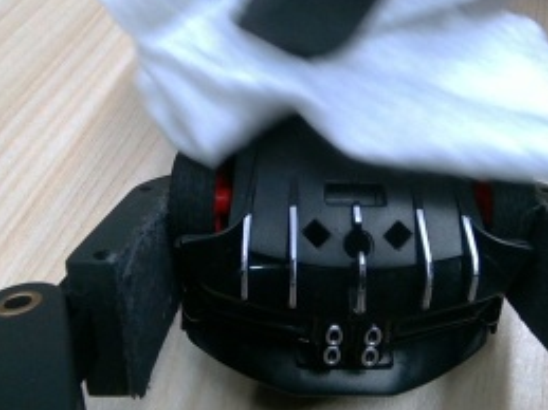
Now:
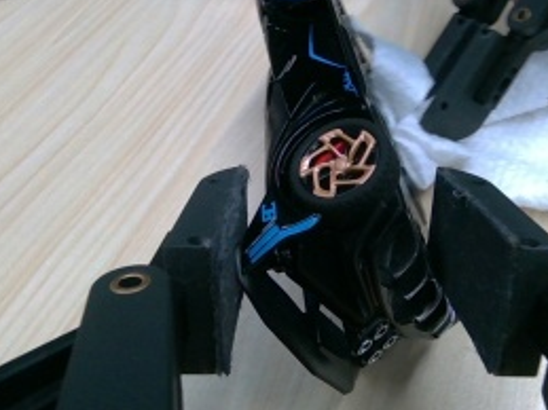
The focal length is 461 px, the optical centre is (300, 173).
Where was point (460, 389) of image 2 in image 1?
hidden
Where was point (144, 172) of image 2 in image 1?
[106, 46]
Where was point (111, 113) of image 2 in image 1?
out of view
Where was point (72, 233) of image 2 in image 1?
[22, 114]
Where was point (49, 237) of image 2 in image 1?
out of view
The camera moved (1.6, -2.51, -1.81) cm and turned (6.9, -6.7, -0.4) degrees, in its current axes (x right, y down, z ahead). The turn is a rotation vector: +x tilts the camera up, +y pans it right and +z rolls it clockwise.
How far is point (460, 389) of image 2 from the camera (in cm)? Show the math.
Same point in image 1: hidden, so can't triangulate
Depth ≈ 12.5 cm
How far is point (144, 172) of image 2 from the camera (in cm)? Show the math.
Same point in image 1: (106, 46)
Lens distortion: small
With the camera's turn undone = (106, 46) rotated by (-6.9, 6.7, 0.4) degrees = (171, 107)
Shift in y = 107 - 172 = -65 px
Pixels from centre = 107 - 173 = -66 px
Depth = (focal length · move down - pixels from centre · move ahead) / shift = (461 · (-2.51) - (-66) · (-1.81)) / (-65) = (-1157.11 - 119.46) / (-65) = -1276.57 / (-65) = 19.6 cm
